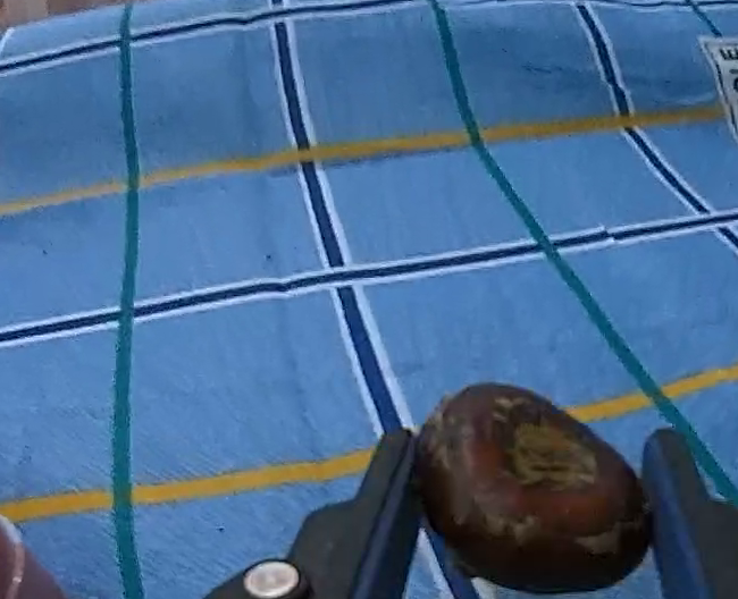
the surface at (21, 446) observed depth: 19.2 cm.
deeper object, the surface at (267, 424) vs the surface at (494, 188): The surface at (494, 188).
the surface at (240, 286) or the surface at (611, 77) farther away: The surface at (611, 77).
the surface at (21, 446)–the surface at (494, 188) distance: 20.5 cm.
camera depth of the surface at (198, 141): 30.2 cm.
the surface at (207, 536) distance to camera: 16.8 cm.
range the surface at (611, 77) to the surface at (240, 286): 20.6 cm.
